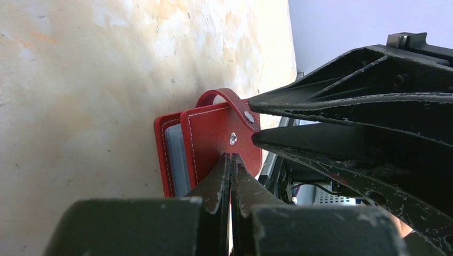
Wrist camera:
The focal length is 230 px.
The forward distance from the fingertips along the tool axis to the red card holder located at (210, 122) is 0.8 cm.
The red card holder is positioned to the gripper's left.
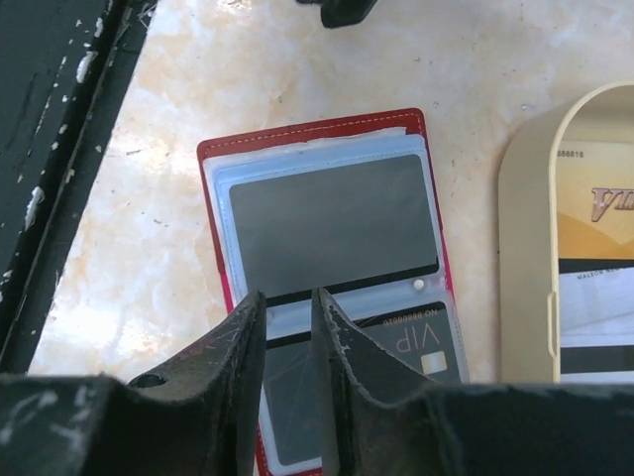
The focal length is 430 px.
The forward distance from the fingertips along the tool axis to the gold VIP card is 6.7 cm.
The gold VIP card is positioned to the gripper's right.
